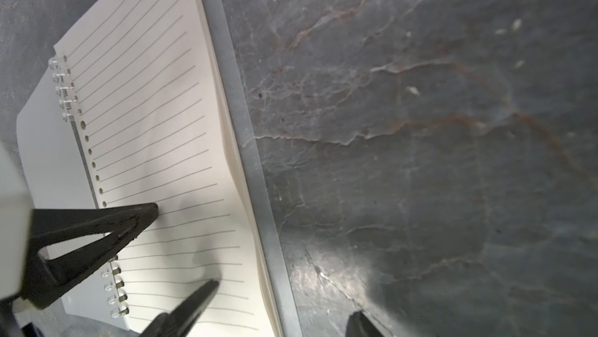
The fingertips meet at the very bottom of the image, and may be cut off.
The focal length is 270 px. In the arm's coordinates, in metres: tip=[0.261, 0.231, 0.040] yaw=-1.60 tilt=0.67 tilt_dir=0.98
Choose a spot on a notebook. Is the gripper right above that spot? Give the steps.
Notebook: at (269, 232)
Going straight down, the gripper lands at: (302, 283)
Offset right in the image ≈ -0.019 m
Offset up in the image ≈ 0.019 m
Image right, in the arm's axes = (cos(yaw), sin(yaw)) = (cos(-1.60), sin(-1.60)) = (-0.029, -1.000)
Image up, in the arm's axes = (-sin(yaw), cos(yaw)) = (1.000, -0.029)
Move = offset right * image right + offset up * image up = -0.019 * (-0.029, -1.000) + 0.019 * (1.000, -0.029) = (0.020, 0.018) m
Target = tip + move = (0.261, 0.231) + (0.020, 0.018) = (0.281, 0.249) m
Distance to move = sqrt(0.020^2 + 0.018^2) = 0.027 m
Lined up (within 0.02 m)? 0.027 >= 0.02, so no
